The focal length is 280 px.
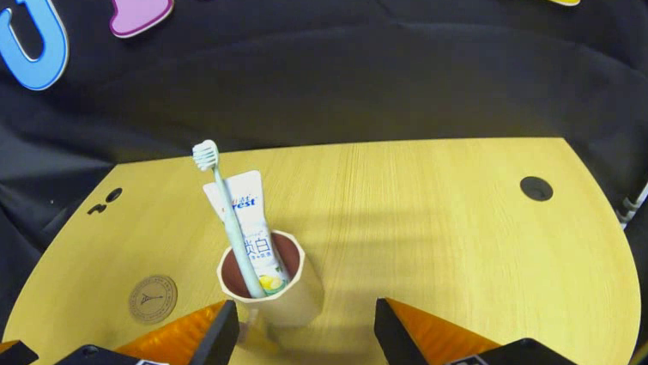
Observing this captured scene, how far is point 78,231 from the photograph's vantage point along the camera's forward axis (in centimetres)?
45.6

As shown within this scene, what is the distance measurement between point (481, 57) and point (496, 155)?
0.181m

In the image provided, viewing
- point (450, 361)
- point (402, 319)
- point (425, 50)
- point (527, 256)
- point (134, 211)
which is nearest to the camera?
point (450, 361)

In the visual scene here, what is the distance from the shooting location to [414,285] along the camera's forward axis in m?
0.263

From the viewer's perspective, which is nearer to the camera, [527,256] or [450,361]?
[450,361]

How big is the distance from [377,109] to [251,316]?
0.356 meters

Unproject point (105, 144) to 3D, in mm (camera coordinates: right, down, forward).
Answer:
(-552, -109, 534)

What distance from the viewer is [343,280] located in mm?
288

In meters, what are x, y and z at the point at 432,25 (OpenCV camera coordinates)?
(0.138, -0.217, 0.270)

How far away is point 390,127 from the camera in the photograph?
1.428 feet

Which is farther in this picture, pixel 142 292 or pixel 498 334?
pixel 142 292

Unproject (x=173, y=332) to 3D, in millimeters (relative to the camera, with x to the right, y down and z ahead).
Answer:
(-65, 77, 93)

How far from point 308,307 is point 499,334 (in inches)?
7.71

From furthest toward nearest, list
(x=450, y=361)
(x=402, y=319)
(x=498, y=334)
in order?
(x=498, y=334) > (x=402, y=319) > (x=450, y=361)

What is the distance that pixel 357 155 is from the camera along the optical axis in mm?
465

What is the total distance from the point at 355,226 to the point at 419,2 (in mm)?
328

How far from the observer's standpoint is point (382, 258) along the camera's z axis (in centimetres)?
30.1

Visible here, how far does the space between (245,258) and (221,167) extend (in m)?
0.367

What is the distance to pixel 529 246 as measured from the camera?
0.839ft

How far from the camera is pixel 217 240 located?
371mm

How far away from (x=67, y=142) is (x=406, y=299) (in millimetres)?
857

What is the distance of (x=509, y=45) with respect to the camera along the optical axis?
264mm

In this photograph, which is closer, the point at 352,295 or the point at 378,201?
the point at 352,295
